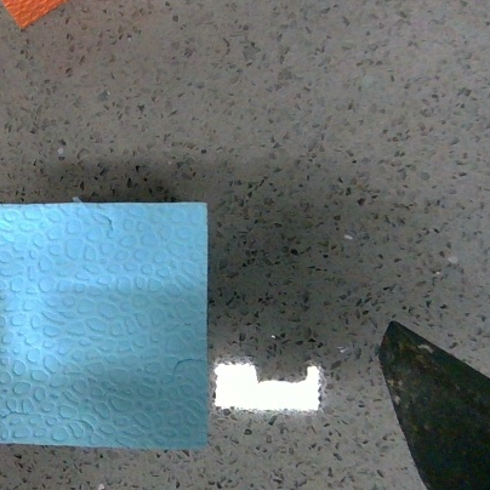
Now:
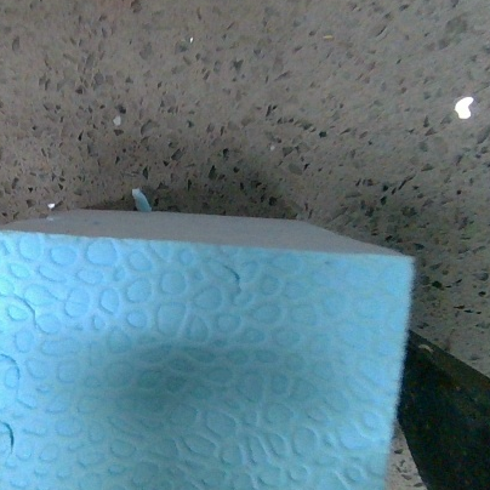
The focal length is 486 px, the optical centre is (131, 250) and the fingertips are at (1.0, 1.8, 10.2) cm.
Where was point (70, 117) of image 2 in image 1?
[27, 150]
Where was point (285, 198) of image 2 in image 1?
[181, 197]
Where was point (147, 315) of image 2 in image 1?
[60, 247]
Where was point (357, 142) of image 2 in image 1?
[227, 155]
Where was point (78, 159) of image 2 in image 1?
[34, 179]
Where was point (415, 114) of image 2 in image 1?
[265, 134]
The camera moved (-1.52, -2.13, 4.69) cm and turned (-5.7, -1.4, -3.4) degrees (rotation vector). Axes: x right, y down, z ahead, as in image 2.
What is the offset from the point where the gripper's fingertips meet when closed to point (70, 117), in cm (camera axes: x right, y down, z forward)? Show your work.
Same point in image 1: (27, 150)
Lens distortion: small
Corrected for the turn = (27, 150) rotated by (5.7, 1.4, 3.4) degrees = (44, 93)
Parallax in x = 44 - 70 = -26 px
Pixels from centre = 44 - 131 = -87 px
Depth = (focal length · move right - pixels from centre · move ahead) / parallax = (486 · (-1.52) - (-87) · 4.69) / (-26) = (-738.72 - (-408.03)) / (-26) = -330.69 / (-26) = 12.7 cm
Right of the camera = (x - centre x) · depth / focal length = (70 - 131) · 12.7 / 486 = -1.6 cm
Down from the camera = (y - centre y) · depth / focal length = (117 - 250) · 12.7 / 486 = -3.5 cm
Offset = (right, down, depth) - fingertips = (-1.6, -3.5, 12.7) - (1.0, 1.8, 10.2) = (-2.6, -5.3, 2.5) cm
Would closing now pinch that exact spot? no
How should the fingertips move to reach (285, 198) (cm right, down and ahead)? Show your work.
Same point in image 1: (181, 197)
Lens distortion: small
Corrected for the turn = (181, 197) rotated by (5.7, 1.4, 3.4) degrees = (198, 151)
Parallax in x = 198 - 285 = -87 px
Pixels from centre = 198 - 131 = 67 px
Depth = (focal length · move right - pixels from centre · move ahead) / parallax = (486 · (-1.52) - 67 · 4.69) / (-87) = (-738.72 - 314.23) / (-87) = -1052.95 / (-87) = 12.1 cm
Right of the camera = (x - centre x) · depth / focal length = (285 - 131) · 12.1 / 486 = 3.8 cm
Down from the camera = (y - centre y) · depth / focal length = (198 - 250) · 12.1 / 486 = -1.3 cm
Offset = (right, down, depth) - fingertips = (3.8, -1.3, 12.1) - (1.0, 1.8, 10.2) = (2.8, -3.1, 1.9) cm
Would closing now pinch that exact spot? no
